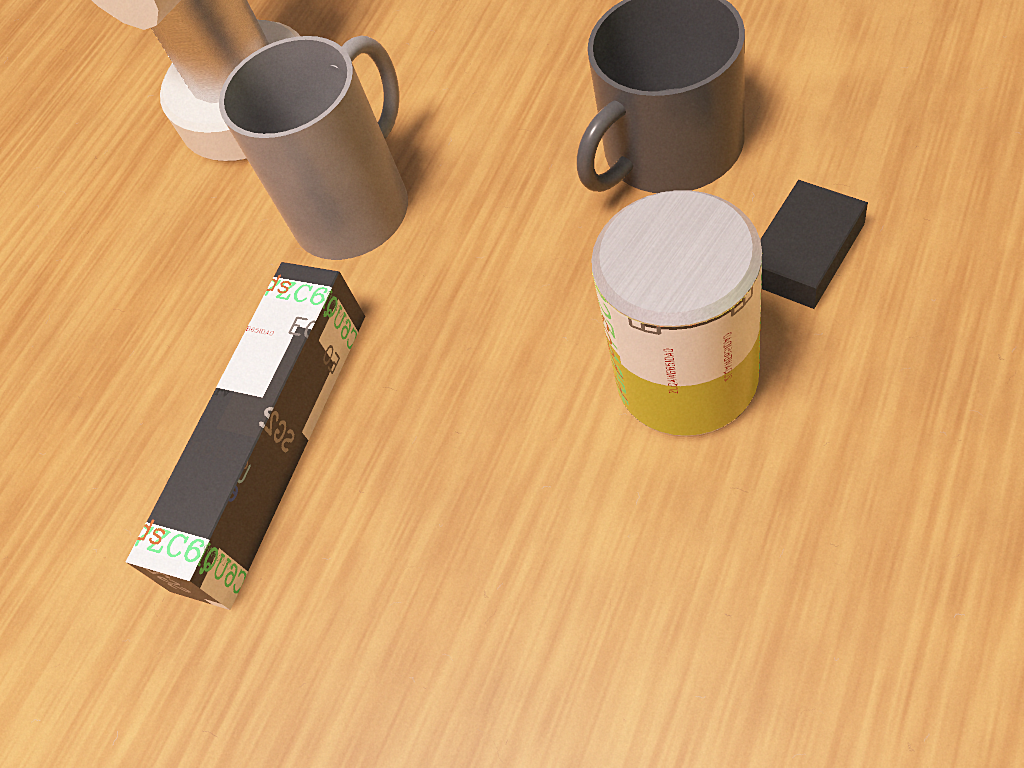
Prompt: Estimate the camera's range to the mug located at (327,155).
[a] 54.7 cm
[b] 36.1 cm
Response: [a]

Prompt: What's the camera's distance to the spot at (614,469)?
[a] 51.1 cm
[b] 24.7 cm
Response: [a]

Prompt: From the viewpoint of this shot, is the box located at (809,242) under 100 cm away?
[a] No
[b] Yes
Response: [b]

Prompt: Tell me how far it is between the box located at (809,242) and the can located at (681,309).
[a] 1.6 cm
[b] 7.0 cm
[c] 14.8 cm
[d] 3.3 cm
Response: [c]

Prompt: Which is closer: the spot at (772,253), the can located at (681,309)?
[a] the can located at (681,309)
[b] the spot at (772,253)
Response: [a]

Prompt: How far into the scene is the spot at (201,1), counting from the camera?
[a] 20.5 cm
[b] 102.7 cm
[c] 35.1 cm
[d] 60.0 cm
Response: [d]

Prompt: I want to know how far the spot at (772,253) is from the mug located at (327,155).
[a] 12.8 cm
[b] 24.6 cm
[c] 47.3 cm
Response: [b]

